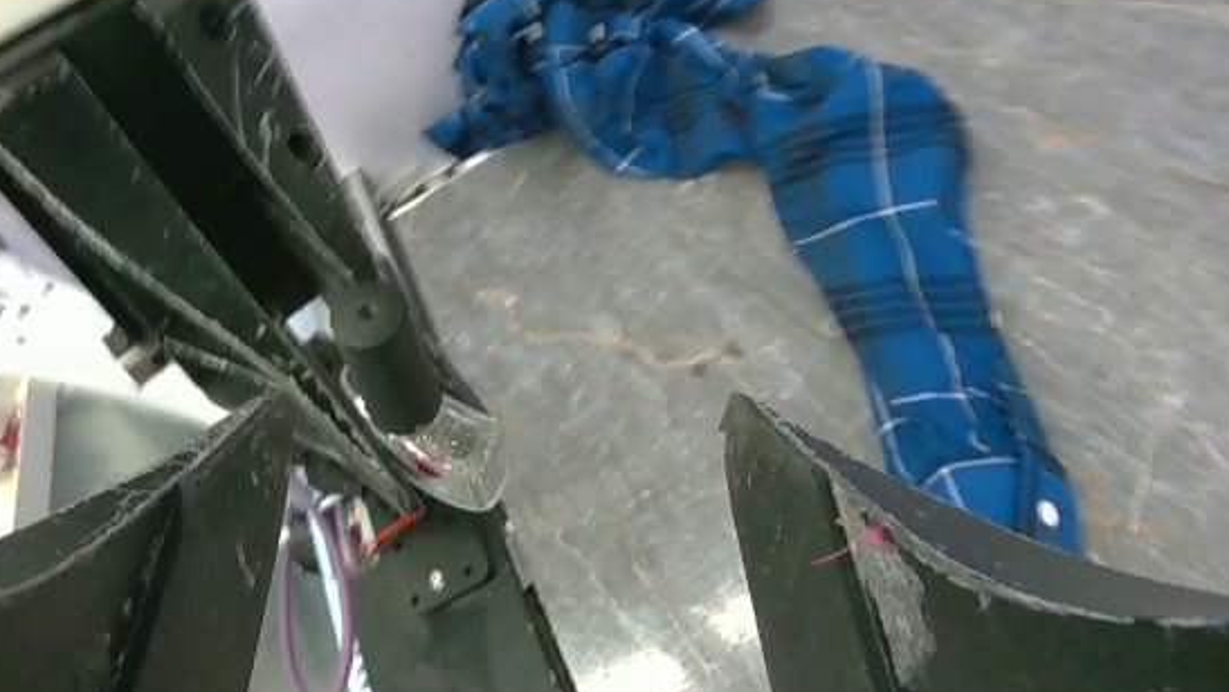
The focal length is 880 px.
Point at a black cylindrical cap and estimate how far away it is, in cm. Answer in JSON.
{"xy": [376, 335], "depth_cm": 15.8}
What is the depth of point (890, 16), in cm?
68.1
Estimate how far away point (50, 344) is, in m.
0.484
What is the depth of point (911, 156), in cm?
54.1
